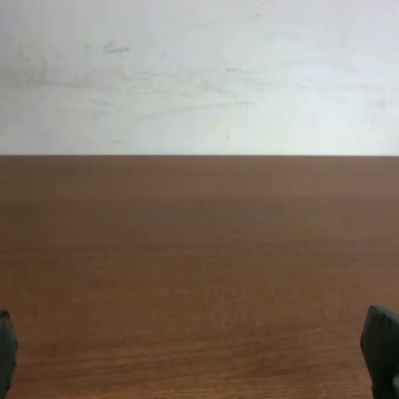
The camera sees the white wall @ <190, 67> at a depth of 57.6cm.
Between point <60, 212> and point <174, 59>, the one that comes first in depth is point <60, 212>.
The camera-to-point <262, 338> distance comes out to 31.0cm.
